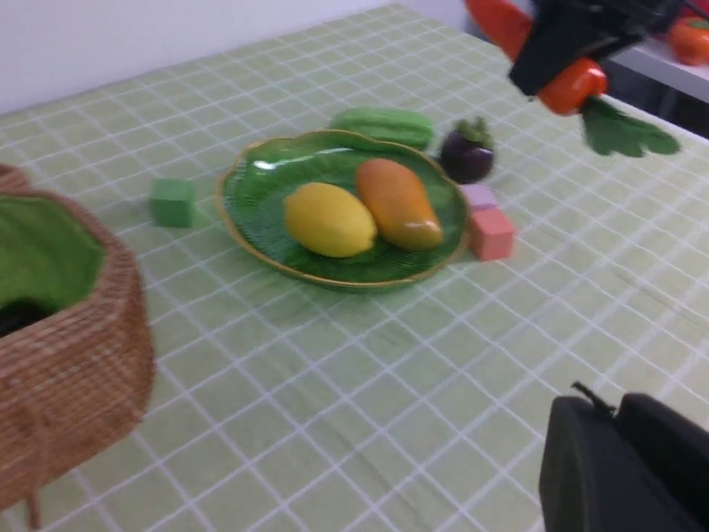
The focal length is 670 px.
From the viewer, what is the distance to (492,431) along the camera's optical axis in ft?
1.623

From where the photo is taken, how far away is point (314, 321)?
0.559m

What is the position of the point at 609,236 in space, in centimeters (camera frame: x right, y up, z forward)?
(26.1, 3.0, 69.1)

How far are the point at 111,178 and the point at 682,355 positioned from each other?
559 mm

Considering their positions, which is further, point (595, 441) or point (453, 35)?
point (453, 35)

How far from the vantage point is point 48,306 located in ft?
1.635

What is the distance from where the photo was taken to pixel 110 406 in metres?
0.434

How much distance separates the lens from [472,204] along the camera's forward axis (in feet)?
2.129

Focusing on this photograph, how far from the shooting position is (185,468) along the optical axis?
0.458 meters

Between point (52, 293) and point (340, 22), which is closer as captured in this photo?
point (52, 293)

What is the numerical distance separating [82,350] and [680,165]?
28.38 inches

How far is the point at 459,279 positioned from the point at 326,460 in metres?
0.227

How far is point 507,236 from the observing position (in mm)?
625

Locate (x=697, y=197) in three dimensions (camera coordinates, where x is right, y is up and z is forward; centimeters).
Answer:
(38.7, 7.7, 76.4)

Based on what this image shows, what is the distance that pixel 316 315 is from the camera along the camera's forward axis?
1.847 feet

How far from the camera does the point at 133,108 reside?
2.561 ft

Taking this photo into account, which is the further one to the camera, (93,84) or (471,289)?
(93,84)

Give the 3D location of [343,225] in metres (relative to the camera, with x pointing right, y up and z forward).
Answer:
(-0.010, 0.035, 0.576)

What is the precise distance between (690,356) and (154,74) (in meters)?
0.682

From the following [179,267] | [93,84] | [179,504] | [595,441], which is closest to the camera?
[595,441]

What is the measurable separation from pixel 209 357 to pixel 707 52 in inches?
36.58

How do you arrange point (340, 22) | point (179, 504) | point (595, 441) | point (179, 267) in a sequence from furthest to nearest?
point (340, 22) → point (179, 267) → point (179, 504) → point (595, 441)

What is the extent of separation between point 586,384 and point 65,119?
0.611m
